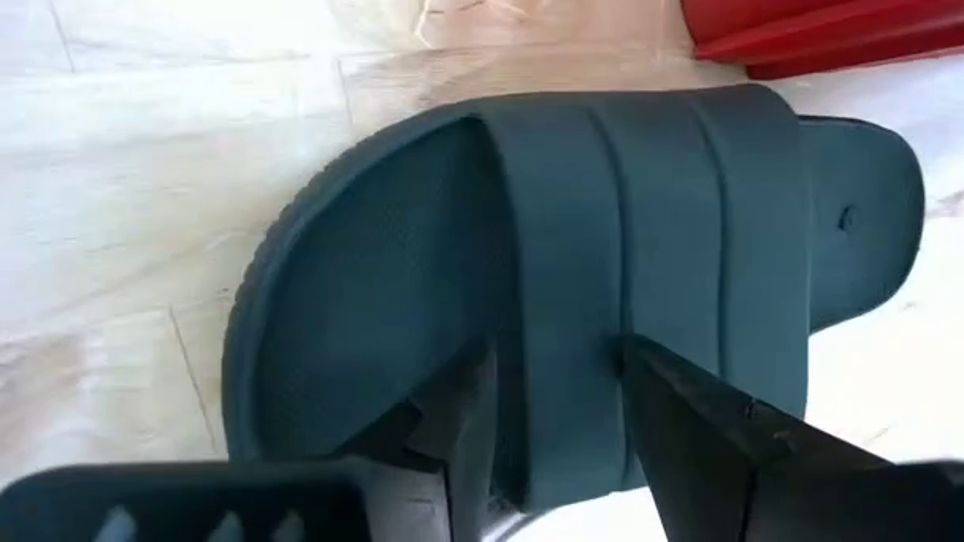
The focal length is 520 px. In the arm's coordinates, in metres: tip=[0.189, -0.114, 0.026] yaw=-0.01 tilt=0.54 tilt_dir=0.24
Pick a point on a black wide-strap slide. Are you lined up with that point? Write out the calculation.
Black wide-strap slide: at (541, 224)
Going straight down, the gripper lands at: (556, 350)
Error right in the image ≈ -0.001 m
Error up in the image ≈ 0.027 m
Image right, in the arm's axes = (cos(yaw), sin(yaw)) = (cos(-0.01), sin(-0.01)) = (1.000, -0.010)
Image up, in the arm's axes = (-sin(yaw), cos(yaw)) = (0.010, 1.000)
Move = error right × image right + error up × image up = -0.001 × (1.000, -0.010) + 0.027 × (0.010, 1.000) = (-0.001, 0.027) m
Target = tip + move = (0.189, -0.114) + (-0.001, 0.027) = (0.188, -0.087) m
Length of the move = √((-0.001)² + 0.027²) = 0.027 m
Lined up (within 0.02 m)? 0.027 ≥ 0.02, so no
